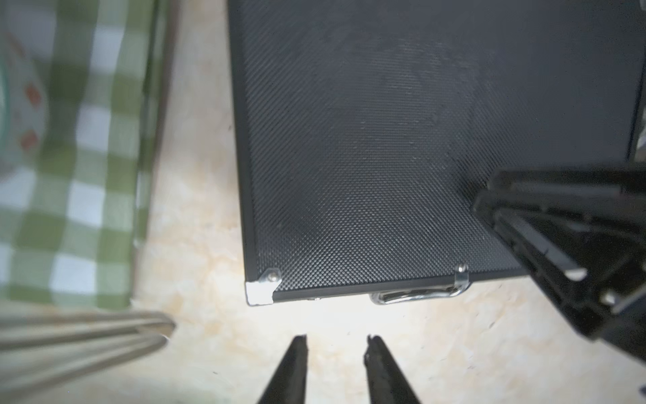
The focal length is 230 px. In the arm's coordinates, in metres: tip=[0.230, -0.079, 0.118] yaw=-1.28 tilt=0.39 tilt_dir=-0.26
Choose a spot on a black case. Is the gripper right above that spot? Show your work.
Black case: at (391, 98)
Spot straight below the gripper: (312, 288)
Gap right in the image ≈ 0.046 m
Gap up in the image ≈ 0.102 m
Image right, in the arm's axes = (cos(yaw), sin(yaw)) = (cos(-1.28), sin(-1.28)) = (0.287, -0.958)
Image up, in the arm's axes = (-sin(yaw), cos(yaw)) = (0.958, 0.287)
Move = gap right × image right + gap up × image up = 0.046 × (0.287, -0.958) + 0.102 × (0.958, 0.287) = (0.111, -0.015) m
New position = tip + move = (0.230, -0.079) + (0.111, -0.015) = (0.341, -0.094) m
Length of the move = √(0.111² + (-0.015)²) = 0.112 m
Lined up (within 0.02 m)? 0.112 ≥ 0.02, so no
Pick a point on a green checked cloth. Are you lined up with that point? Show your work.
Green checked cloth: at (72, 199)
Spot straight below the gripper: (312, 288)
Gap right in the image ≈ -0.148 m
Gap up in the image ≈ 0.049 m
Image right, in the arm's axes = (cos(yaw), sin(yaw)) = (cos(-1.28), sin(-1.28)) = (0.287, -0.958)
Image up, in the arm's axes = (-sin(yaw), cos(yaw)) = (0.958, 0.287)
Move = gap right × image right + gap up × image up = -0.148 × (0.287, -0.958) + 0.049 × (0.958, 0.287) = (0.004, 0.156) m
New position = tip + move = (0.230, -0.079) + (0.004, 0.156) = (0.234, 0.077) m
Length of the move = √(0.004² + 0.156²) = 0.156 m
Lined up (within 0.02 m)? 0.156 ≥ 0.02, so no
